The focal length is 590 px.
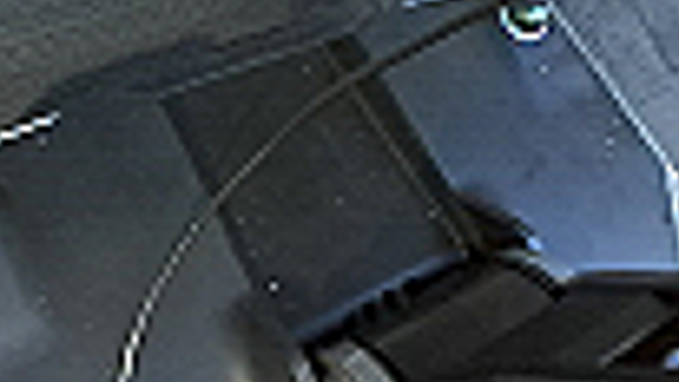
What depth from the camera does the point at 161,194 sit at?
1.415ft

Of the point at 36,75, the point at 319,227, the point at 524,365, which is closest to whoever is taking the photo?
the point at 524,365

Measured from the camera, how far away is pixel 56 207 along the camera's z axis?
1.326 feet

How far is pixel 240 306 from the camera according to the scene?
0.416 meters

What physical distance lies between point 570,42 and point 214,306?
0.447 metres

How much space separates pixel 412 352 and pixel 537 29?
38.4cm

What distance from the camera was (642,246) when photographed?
21.59 inches

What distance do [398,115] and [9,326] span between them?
345 millimetres

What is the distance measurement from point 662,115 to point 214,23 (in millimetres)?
774

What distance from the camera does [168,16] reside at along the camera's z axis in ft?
2.487

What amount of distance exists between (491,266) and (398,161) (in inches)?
5.86

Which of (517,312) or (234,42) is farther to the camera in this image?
(234,42)

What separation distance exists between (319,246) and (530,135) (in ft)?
0.750

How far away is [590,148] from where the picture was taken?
573 millimetres

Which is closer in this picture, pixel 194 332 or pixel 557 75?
pixel 194 332

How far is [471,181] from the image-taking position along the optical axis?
0.518 meters

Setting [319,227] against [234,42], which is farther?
[234,42]

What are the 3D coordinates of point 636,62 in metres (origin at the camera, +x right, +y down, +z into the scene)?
(0.514, -0.224, 1.056)

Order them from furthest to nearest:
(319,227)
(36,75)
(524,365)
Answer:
(36,75), (319,227), (524,365)

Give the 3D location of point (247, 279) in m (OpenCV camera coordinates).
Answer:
(-0.067, 0.064, 0.426)

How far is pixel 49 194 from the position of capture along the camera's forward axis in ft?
1.332

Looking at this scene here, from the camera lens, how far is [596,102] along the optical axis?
598mm

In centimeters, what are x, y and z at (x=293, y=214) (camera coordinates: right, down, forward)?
(-3.8, 1.9, 48.9)
